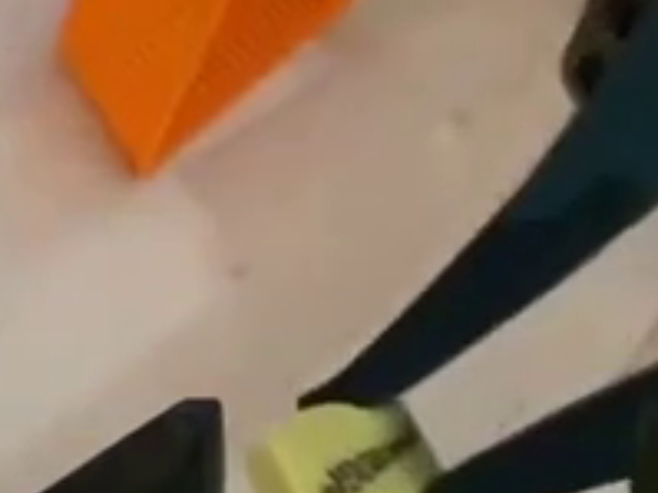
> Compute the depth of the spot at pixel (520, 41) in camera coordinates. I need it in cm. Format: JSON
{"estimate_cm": 55.2}
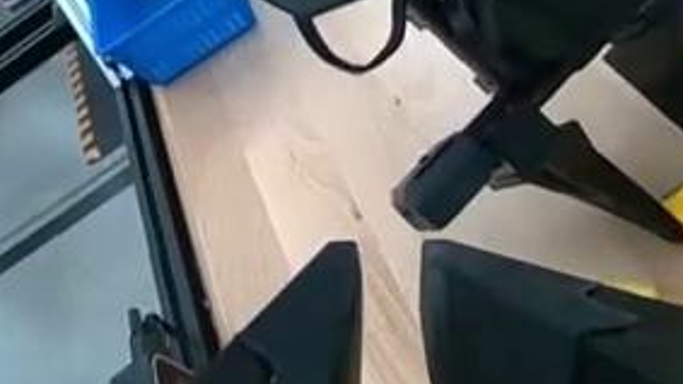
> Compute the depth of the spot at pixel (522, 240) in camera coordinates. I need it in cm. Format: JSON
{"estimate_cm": 36.2}
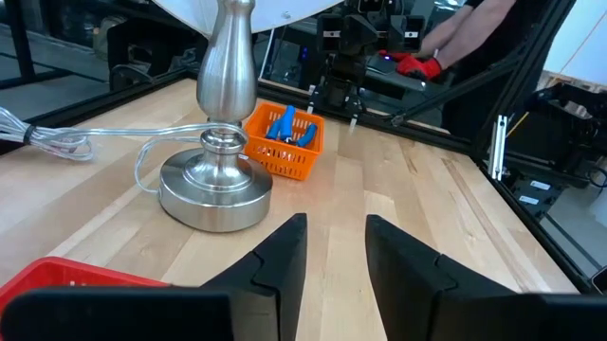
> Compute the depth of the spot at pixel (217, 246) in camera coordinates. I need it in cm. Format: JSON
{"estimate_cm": 30.9}
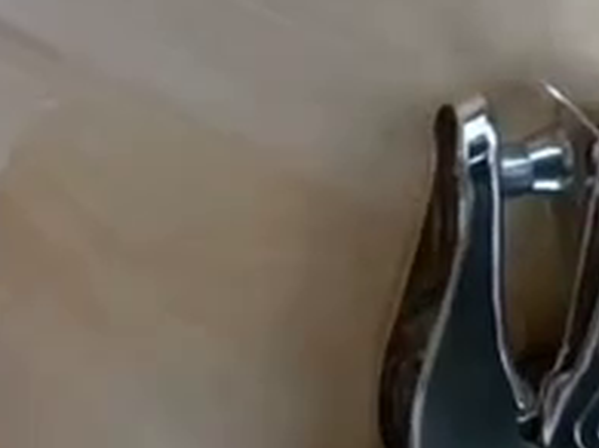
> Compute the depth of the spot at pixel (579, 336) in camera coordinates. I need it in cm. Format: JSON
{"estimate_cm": 8.8}
